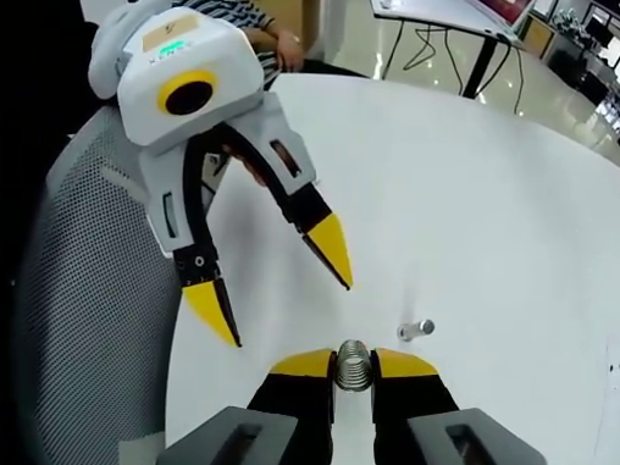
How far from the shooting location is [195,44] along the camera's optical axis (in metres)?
0.07

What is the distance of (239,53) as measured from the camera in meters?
0.09

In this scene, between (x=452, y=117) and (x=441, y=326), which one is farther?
(x=452, y=117)

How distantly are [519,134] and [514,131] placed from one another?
12 millimetres

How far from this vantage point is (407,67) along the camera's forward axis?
1.71 metres

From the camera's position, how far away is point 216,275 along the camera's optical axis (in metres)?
0.15

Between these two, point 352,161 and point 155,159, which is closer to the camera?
point 155,159

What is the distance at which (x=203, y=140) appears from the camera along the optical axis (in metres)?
0.15

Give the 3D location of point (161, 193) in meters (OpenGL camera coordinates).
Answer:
(-0.087, 0.023, -0.132)

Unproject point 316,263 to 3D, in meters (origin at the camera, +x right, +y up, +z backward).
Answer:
(0.006, -0.030, -0.250)

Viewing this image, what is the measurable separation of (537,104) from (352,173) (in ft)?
9.06

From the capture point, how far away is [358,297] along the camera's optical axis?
23.2 cm

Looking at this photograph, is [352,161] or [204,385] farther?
[352,161]

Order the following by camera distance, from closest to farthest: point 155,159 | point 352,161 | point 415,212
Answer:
point 155,159, point 415,212, point 352,161

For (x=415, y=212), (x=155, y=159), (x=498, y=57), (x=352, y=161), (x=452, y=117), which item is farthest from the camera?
(x=498, y=57)

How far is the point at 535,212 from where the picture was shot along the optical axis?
25.7cm

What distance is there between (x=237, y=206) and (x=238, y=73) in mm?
203

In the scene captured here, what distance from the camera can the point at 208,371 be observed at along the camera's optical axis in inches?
8.18

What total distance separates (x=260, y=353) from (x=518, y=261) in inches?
11.79

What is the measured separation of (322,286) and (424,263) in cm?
10.5

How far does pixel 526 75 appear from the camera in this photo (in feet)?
5.94

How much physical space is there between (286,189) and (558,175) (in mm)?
470

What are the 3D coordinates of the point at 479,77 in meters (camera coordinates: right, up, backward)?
(0.449, 0.440, -0.506)
